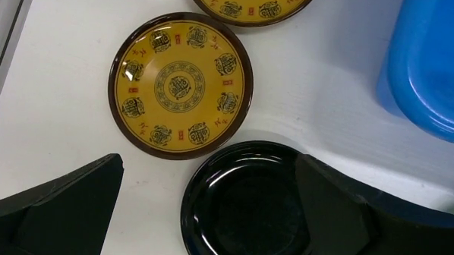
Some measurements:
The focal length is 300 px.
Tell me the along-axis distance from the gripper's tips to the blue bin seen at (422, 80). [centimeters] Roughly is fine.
4 cm along the approach axis.

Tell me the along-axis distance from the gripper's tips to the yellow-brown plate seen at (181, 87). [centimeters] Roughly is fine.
15 cm along the approach axis.

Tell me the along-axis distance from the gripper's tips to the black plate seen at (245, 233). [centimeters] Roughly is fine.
2 cm along the approach axis.

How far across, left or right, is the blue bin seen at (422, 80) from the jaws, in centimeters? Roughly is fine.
12 cm right, approximately.

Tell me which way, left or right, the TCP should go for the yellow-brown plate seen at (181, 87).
Left, that's it.

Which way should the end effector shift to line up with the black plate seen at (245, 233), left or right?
Right, as far as I can tell.

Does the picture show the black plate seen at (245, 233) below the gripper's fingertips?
Yes.

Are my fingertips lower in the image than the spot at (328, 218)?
No.

